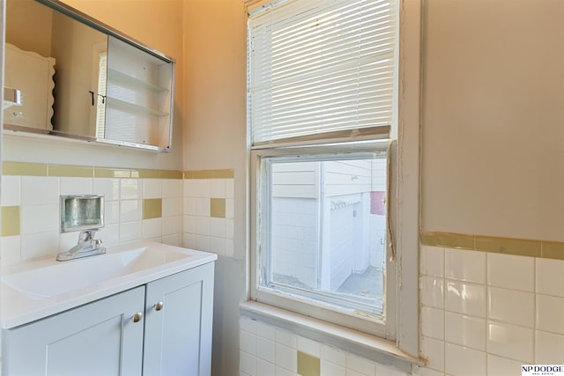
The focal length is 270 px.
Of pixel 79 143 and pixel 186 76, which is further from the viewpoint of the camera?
pixel 186 76

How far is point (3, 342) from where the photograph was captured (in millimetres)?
643

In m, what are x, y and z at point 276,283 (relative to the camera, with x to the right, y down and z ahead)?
(-0.03, 0.48, 1.36)

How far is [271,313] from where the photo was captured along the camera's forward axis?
1.25 metres

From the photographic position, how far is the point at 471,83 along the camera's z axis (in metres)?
0.86

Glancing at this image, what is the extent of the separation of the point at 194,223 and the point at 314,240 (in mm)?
730

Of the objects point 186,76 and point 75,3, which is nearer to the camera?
point 75,3

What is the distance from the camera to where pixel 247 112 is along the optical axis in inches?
53.7

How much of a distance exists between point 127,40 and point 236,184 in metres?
0.81

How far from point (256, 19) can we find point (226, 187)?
850 millimetres

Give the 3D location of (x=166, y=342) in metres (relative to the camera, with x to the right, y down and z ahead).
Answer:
(-0.44, 0.58, 1.02)

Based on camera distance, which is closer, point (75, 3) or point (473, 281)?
point (473, 281)

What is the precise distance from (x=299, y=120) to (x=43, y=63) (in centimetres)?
101

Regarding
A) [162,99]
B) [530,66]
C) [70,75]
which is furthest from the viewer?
[162,99]

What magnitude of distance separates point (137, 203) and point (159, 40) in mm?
892

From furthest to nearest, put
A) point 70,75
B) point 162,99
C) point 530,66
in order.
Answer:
point 162,99 → point 70,75 → point 530,66

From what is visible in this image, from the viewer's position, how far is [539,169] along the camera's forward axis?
30.3 inches

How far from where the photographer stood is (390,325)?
1.01m

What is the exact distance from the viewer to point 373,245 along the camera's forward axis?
3.58ft

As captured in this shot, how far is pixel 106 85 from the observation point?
120cm

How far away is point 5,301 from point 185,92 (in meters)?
1.25

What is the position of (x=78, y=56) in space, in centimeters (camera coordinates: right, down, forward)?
(-82, -53, 109)

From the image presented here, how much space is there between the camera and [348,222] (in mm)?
1160
